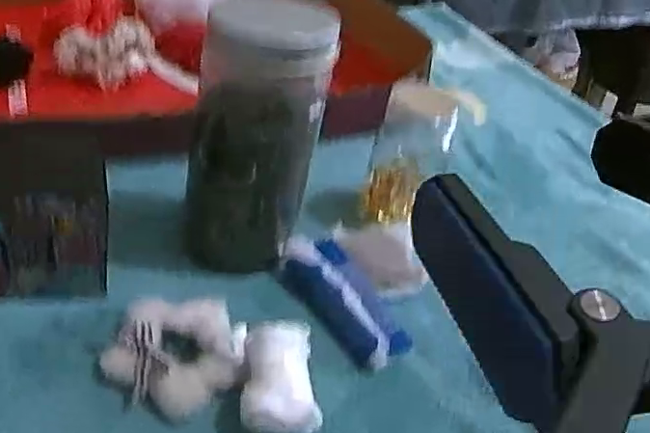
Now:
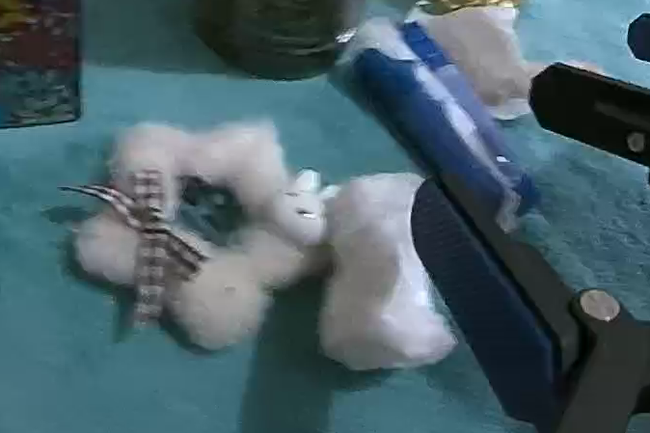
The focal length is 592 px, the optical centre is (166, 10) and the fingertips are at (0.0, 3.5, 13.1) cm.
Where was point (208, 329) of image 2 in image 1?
[174, 408]
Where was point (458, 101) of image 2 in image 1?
[353, 287]
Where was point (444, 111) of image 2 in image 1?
[340, 294]
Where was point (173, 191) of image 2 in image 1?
[158, 334]
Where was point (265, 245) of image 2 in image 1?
[211, 366]
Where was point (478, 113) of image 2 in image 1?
[368, 294]
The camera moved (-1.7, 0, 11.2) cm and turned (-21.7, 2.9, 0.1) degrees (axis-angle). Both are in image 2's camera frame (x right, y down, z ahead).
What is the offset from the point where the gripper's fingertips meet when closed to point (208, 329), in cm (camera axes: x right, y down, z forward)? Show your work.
Match in image 1: (174, 408)
Lens distortion: too large to triangulate
Depth ≈ 11.6 cm
Right of the camera ≈ 0.9 cm
Down from the camera ≈ 7.0 cm
Offset = (right, down, depth) − fingertips = (0.9, 7.0, 11.6) − (0.0, 3.5, 13.1) = (0.9, 3.5, -1.5) cm
Between the fingers? no
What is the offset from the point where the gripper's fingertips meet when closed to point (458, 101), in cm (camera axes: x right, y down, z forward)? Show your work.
Match in image 1: (353, 287)
Lens distortion: large, but it has little effect on this depth
With the camera's turn undone = (353, 287) rotated by (21.7, -2.9, -0.1) degrees = (305, 43)
Shift in x = 305 − 458 = -153 px
Pixels from centre = 305 − 166 = 139 px
Depth = (focal length × move right − pixels from centre × move ahead) / shift = (592 × (-1.7) − 139 × 11.2) / (-153) = (-1006.4 − 1556.8) / (-153) = -2563.2 / (-153) = 16.8 cm
Right of the camera ≈ 9.1 cm
Down from the camera ≈ 2.9 cm
Offset = (right, down, depth) − fingertips = (9.1, 2.9, 16.8) − (0.0, 3.5, 13.1) = (9.1, -0.6, 3.7) cm
Between the fingers? no
